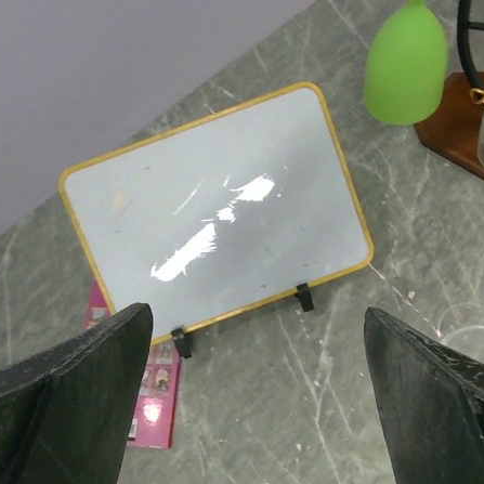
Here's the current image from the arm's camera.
- Does the right half of the photo contain more or less of the pink booklet at column 155, row 410 than the left half?
= less
- After flipping this image so left swaps with right, is the pink booklet at column 155, row 410 on the right or left?
= right
